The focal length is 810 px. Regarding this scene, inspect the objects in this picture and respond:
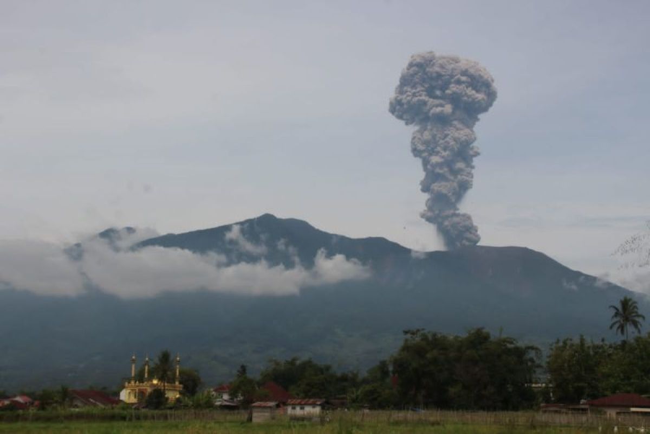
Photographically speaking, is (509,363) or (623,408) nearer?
(623,408)

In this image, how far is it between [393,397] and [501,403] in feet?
34.1

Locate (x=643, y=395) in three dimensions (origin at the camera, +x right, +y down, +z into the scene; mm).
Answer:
(23571, 13198, 59875)

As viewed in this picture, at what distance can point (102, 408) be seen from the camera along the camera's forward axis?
62281 millimetres

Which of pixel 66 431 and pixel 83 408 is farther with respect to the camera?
pixel 83 408

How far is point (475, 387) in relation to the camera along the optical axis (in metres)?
68.7

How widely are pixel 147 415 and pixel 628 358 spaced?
38860mm

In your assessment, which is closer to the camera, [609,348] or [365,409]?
[365,409]

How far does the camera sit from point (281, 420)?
53938 millimetres

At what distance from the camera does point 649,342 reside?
6769 centimetres

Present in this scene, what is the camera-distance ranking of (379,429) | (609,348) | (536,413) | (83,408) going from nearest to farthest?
(379,429) < (536,413) < (83,408) < (609,348)

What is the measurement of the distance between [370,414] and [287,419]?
5.66 m

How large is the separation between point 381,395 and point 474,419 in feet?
83.0

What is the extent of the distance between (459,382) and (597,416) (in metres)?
21.9

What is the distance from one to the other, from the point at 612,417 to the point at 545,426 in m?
5.57

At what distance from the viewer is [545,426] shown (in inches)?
1748

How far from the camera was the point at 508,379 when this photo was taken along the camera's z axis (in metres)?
69.4

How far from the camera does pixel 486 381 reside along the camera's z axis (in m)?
68.2

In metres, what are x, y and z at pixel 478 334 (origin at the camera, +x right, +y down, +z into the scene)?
(13.90, 10.70, 73.56)

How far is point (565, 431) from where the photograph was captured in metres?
36.9

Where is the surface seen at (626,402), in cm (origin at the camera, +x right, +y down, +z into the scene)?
(2016, 1239, 5406)

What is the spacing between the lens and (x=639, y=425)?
4566cm

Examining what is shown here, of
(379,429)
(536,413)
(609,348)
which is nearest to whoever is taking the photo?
(379,429)
